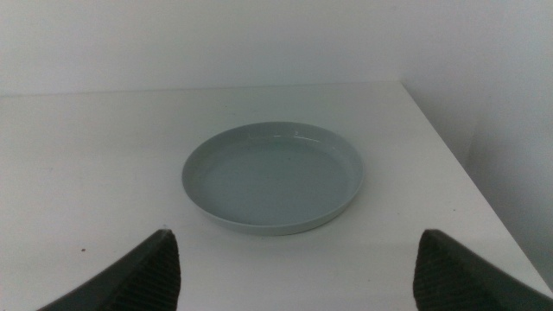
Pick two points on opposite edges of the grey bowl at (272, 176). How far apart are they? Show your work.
Actual span: about 17.8 cm
Edge pixels: (182, 178), (362, 178)
Span in pixels = 362 - 182 = 180 px
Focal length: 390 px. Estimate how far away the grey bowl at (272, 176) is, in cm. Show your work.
Distance from the camera = focal length * actual span / span in pixels = 390 * 17.8 / 180 = 38.6 cm
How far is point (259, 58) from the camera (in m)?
0.603
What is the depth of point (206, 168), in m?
0.418
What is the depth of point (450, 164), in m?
0.426
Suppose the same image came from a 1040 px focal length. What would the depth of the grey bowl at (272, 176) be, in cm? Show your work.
Distance from the camera = focal length * actual span / span in pixels = 1040 * 17.8 / 180 = 102.8 cm
